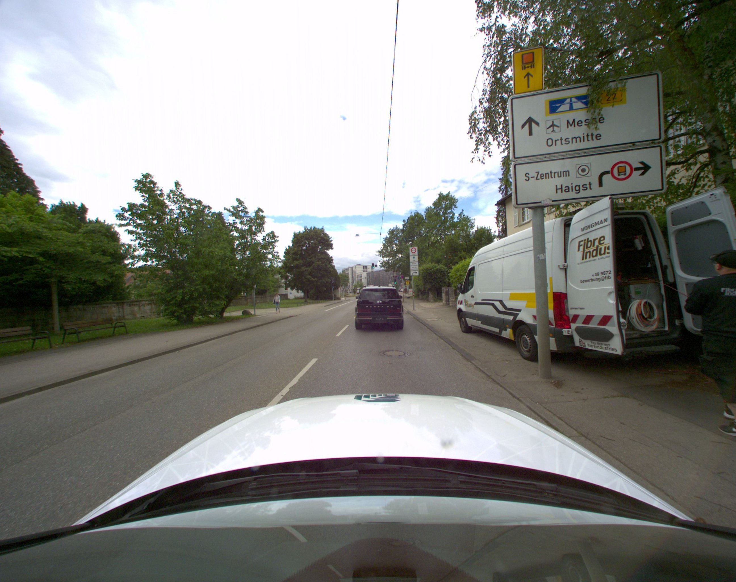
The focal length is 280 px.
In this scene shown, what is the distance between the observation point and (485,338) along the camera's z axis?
25.1 ft

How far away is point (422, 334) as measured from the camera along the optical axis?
30.7ft

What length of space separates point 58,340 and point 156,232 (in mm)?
5552

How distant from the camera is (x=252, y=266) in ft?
62.4

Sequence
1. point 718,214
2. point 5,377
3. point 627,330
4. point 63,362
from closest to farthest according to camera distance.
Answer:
point 718,214
point 627,330
point 5,377
point 63,362

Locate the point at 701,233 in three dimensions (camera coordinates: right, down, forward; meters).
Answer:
(4.62, -0.78, 3.88)

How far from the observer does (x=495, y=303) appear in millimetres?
6518

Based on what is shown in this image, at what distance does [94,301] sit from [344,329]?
16.6 metres

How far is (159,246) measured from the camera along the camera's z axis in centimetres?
1299

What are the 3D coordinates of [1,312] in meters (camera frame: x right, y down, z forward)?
(-16.25, 1.00, 12.05)

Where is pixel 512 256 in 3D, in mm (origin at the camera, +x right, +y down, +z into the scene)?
(2921, -685, 5787)

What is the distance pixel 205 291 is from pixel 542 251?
50.7 ft

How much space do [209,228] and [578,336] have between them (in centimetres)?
1571

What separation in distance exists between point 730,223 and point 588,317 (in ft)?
7.48

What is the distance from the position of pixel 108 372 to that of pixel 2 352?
5.94 m

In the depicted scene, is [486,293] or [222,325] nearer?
[486,293]

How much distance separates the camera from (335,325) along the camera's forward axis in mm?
11937

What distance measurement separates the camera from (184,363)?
21.8ft

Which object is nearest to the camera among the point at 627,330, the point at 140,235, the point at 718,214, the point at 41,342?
the point at 718,214

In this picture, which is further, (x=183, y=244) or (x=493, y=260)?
(x=183, y=244)

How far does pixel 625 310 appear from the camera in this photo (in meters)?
4.53

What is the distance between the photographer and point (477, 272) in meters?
7.64

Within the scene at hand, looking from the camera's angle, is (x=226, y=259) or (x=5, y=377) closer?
(x=5, y=377)
